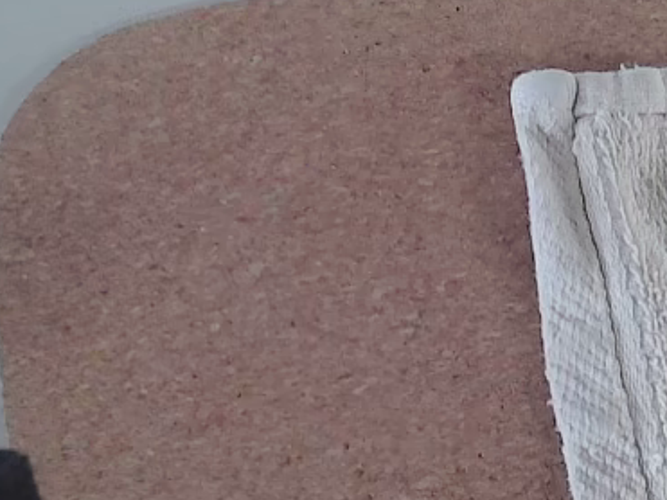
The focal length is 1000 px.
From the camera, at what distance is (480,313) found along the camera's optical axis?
0.19m

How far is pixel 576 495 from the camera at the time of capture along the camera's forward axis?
0.570 ft

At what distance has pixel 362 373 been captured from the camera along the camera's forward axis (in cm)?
18.5

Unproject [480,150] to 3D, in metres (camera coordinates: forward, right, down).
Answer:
(0.199, 0.030, -0.020)

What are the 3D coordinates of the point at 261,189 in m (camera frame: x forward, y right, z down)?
(0.199, -0.015, -0.012)

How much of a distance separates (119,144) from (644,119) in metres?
0.11

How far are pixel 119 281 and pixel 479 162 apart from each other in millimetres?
76

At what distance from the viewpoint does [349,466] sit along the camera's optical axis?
17.9 centimetres

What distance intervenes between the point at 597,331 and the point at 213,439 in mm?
76

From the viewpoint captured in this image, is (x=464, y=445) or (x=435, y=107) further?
(x=435, y=107)

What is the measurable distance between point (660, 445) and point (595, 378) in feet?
0.06

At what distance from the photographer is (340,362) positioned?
0.19 meters

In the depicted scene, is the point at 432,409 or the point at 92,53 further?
the point at 92,53

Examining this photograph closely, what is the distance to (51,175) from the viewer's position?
0.671 ft

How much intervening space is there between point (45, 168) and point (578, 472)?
0.13 meters

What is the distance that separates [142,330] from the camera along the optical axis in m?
0.19

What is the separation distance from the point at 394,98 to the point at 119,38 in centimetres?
6.5

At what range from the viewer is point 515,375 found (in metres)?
0.18

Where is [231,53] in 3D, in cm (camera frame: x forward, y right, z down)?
(21.1, -2.3, -4.3)

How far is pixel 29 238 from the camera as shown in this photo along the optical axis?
200 millimetres
